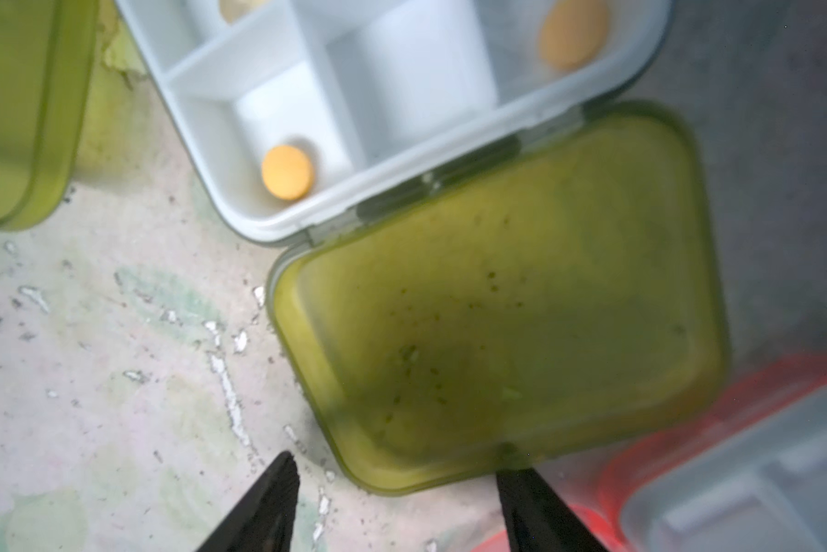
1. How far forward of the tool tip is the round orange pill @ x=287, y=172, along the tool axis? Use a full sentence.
Measured along the approach axis, the fingertips are short of the round orange pill @ x=287, y=172 by 1.6 centimetres.
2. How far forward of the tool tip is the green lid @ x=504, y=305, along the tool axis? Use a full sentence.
Measured along the approach axis, the fingertips are short of the green lid @ x=504, y=305 by 0.9 centimetres.
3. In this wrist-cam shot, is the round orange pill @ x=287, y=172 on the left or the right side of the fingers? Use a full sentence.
Relative to the end effector, the round orange pill @ x=287, y=172 falls on the left.
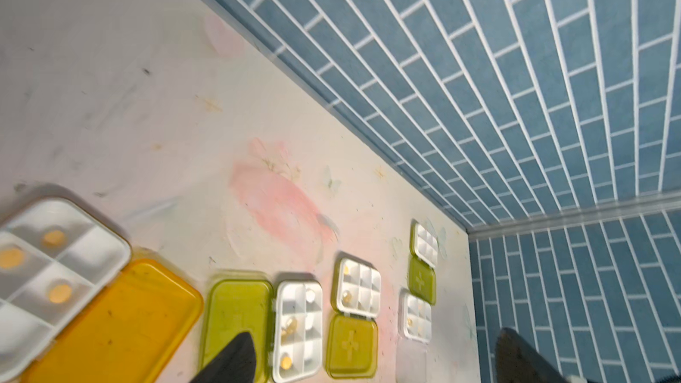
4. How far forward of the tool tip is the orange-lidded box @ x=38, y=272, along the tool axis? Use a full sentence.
Measured along the approach axis, the fingertips are short of the orange-lidded box @ x=38, y=272 by 8.4 centimetres.
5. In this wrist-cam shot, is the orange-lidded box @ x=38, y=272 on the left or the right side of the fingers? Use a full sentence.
Relative to the end effector, the orange-lidded box @ x=38, y=272 falls on the left.
